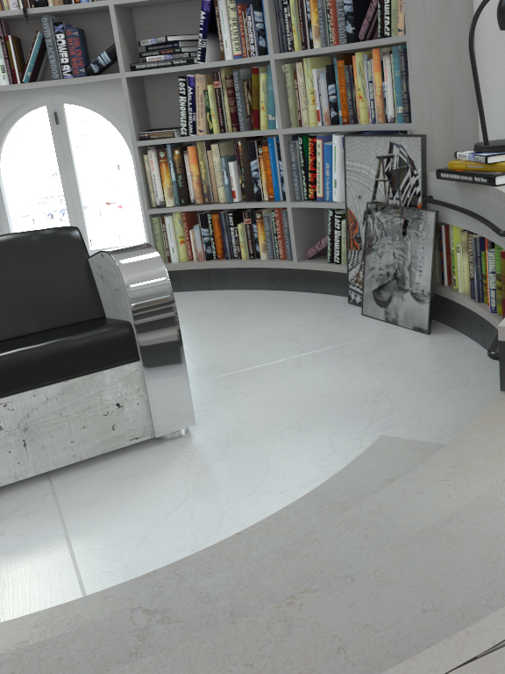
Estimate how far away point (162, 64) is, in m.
4.427
